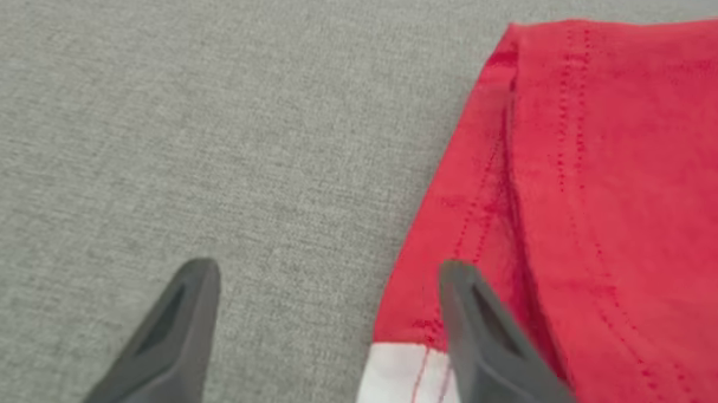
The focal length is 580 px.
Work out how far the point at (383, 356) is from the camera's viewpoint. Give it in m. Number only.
0.127

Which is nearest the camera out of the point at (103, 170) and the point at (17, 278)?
point at (17, 278)

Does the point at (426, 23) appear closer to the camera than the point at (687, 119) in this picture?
No

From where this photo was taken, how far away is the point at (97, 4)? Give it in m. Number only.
0.234

